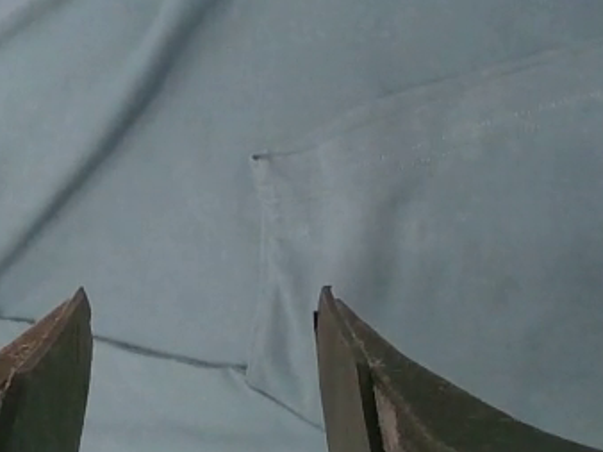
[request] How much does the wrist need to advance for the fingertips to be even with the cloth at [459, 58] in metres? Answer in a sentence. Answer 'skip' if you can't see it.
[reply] The cloth at [459, 58] lies ahead of the gripper tips, along the gripper axis, by 0.129 m.
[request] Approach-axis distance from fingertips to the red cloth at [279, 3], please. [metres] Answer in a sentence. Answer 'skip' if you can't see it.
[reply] skip
